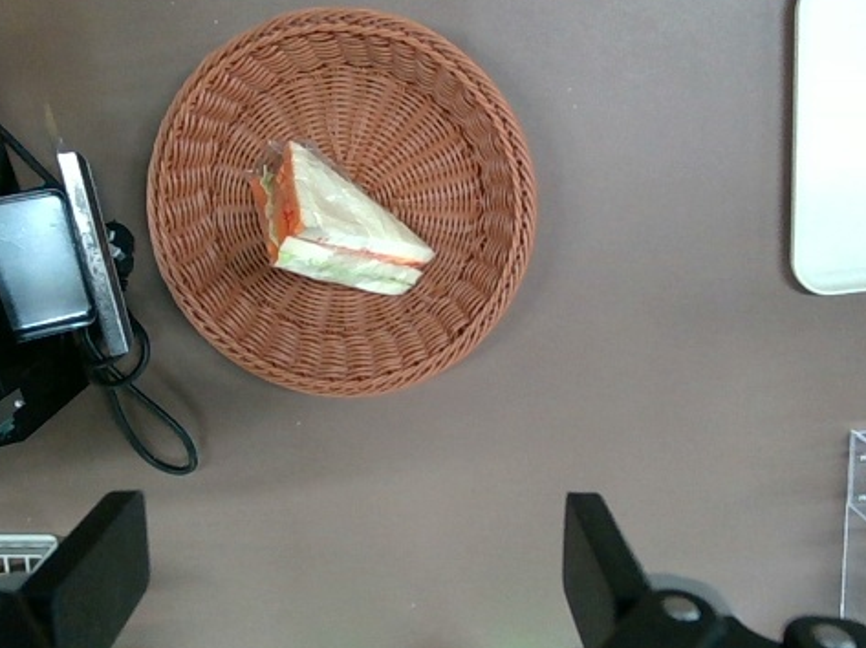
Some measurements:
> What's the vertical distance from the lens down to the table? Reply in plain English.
The camera is at 23.0 in.
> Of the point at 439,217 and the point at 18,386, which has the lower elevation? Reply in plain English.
The point at 439,217 is lower.
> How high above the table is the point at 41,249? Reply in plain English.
Its height is 2.3 in.
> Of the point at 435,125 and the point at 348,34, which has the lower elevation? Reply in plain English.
It's the point at 435,125.
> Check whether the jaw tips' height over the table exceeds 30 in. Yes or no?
no
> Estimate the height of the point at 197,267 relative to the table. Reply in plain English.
Its height is 1.5 in.
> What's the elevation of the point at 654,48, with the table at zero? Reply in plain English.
It's 0.0 in up.
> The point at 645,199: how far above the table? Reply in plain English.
Its height is 0.0 in.
